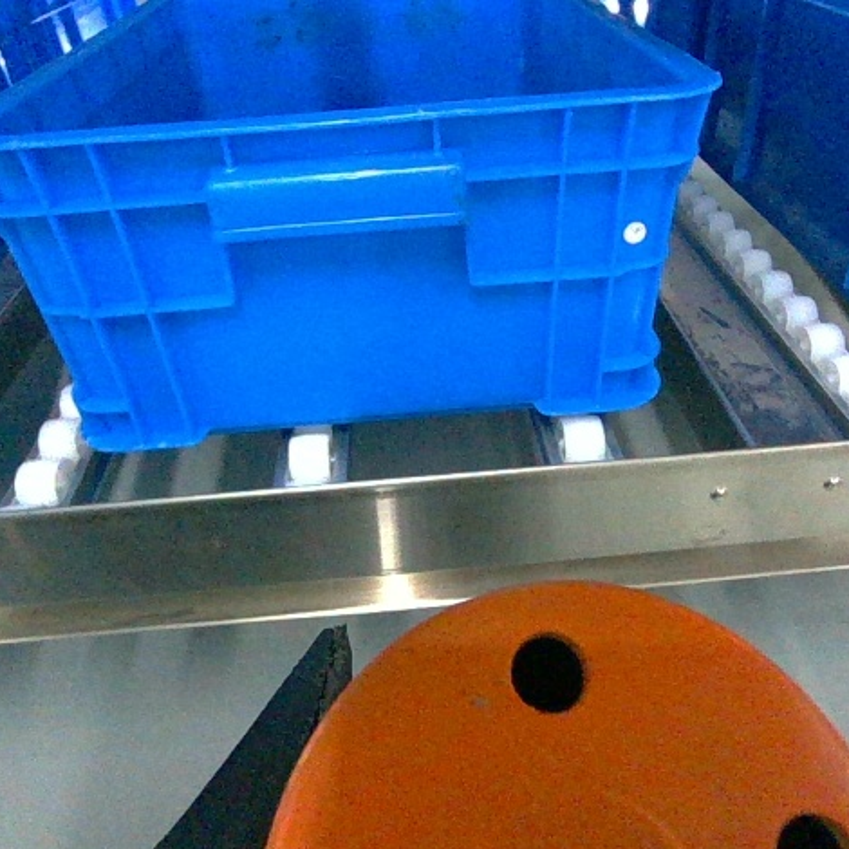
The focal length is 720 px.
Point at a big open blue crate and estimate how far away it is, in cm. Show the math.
Pixel: (331, 237)
Endpoints: (3, 237), (682, 180)
Span in the image = √((682 − 3)² + (237 − 180)²) = 681 px
True span ≈ 29.8 cm
Distance = focal length × true span / span in the image = 720 × 29.8 / 681 = 31.5 cm
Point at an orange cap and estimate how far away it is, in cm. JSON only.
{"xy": [564, 741], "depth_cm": 6.7}
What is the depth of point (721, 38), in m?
0.622
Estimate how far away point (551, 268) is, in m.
0.336
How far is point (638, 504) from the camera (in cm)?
34.6
